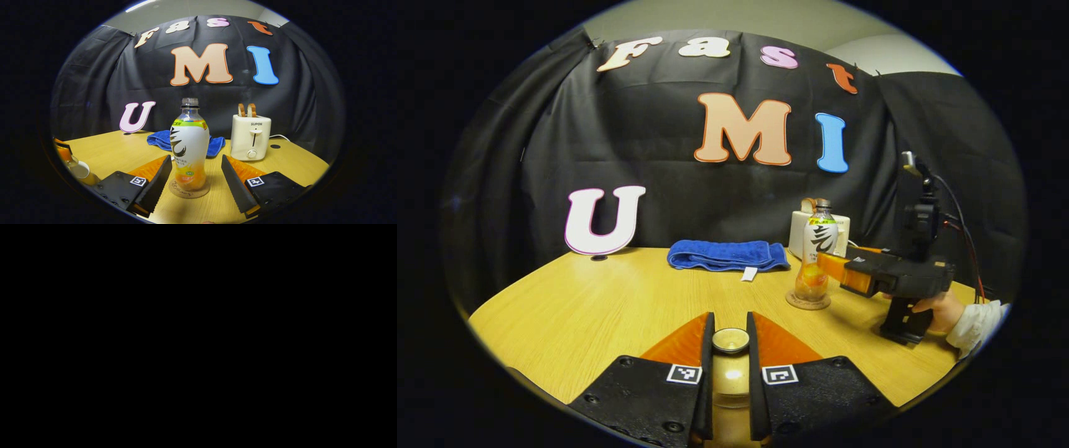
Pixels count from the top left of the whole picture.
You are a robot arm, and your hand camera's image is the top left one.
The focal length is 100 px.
The cream toaster seen at (x=251, y=136) lies at roughly 12 inches from the camera.
Between the spot at pixel (x=127, y=164) and the spot at pixel (x=147, y=172), the one that lies farther from the camera is the spot at pixel (x=127, y=164).
The depth of the folded blue towel seen at (x=161, y=139) is 18 inches.
The depth of the spot at pixel (x=193, y=59) is 21 inches.
The spot at pixel (x=169, y=61) is at a depth of 24 inches.
Looking through the camera, the spot at pixel (x=155, y=168) is about 4 inches away.
The nearer to the camera, of the spot at pixel (x=222, y=172) and the spot at pixel (x=249, y=159), is the spot at pixel (x=222, y=172).
